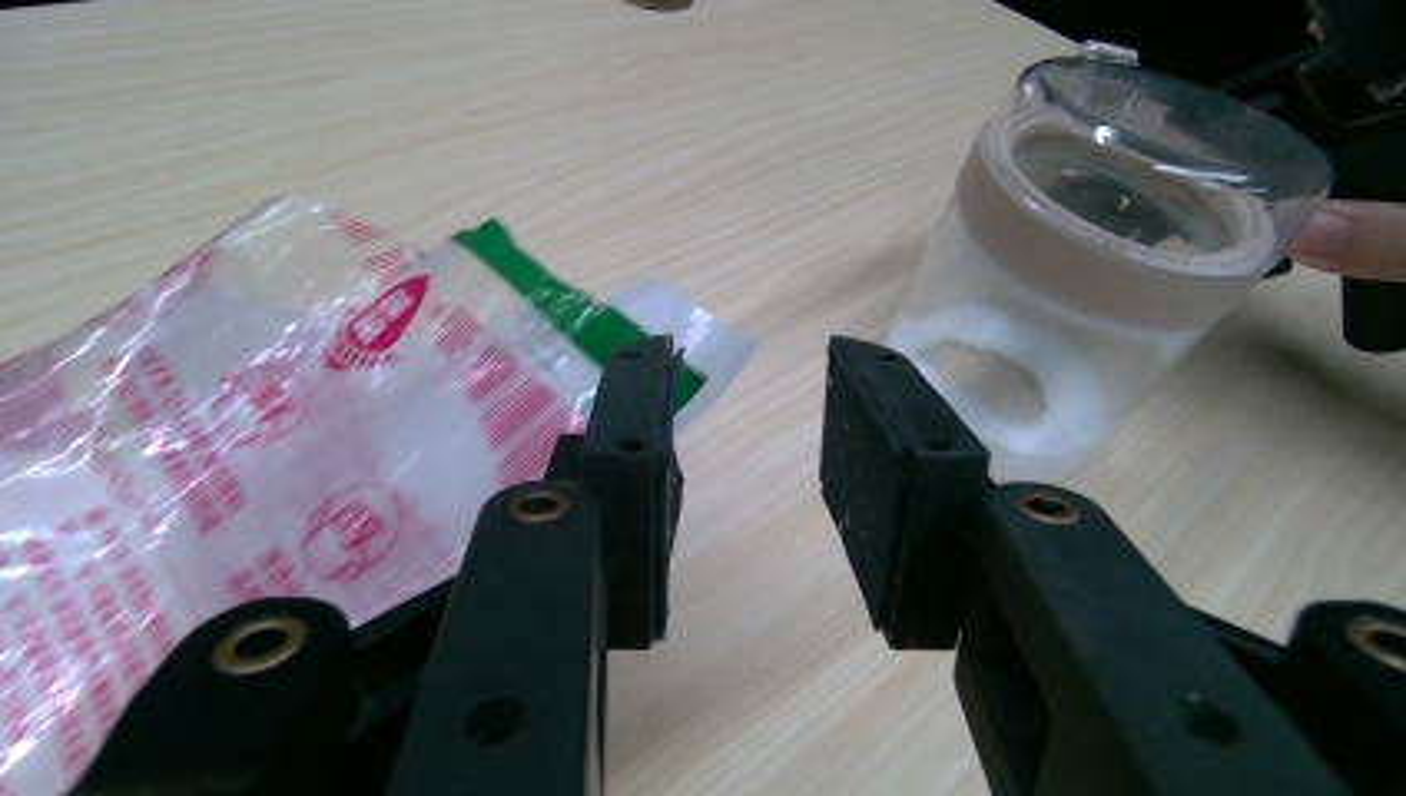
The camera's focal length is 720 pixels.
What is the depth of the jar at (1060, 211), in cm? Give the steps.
Actual size ≈ 7.7 cm
Endpoints: (979, 136), (1198, 339)
Size in pixels = √((1198 − 979)² + (339 − 136)²) = 299 px
Depth = focal length × actual size / size in pixels = 720 × 7.7 / 299 = 18.5 cm
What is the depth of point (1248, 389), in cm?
28.6
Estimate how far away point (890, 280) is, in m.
0.30
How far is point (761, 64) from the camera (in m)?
0.41
